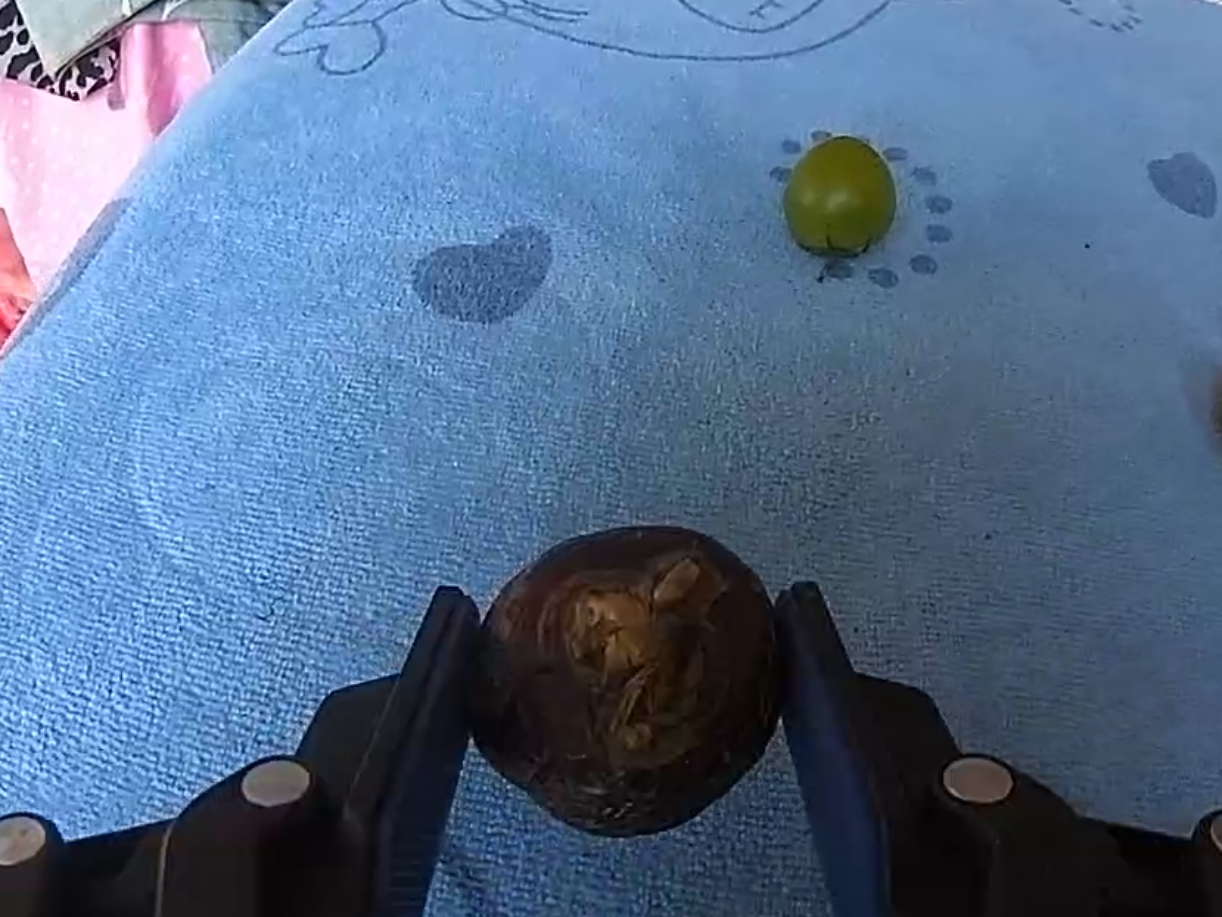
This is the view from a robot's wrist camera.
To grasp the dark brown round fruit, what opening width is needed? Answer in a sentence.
I'd put it at 3.8 cm.
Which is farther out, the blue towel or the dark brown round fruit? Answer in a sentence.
The blue towel lies farther out.
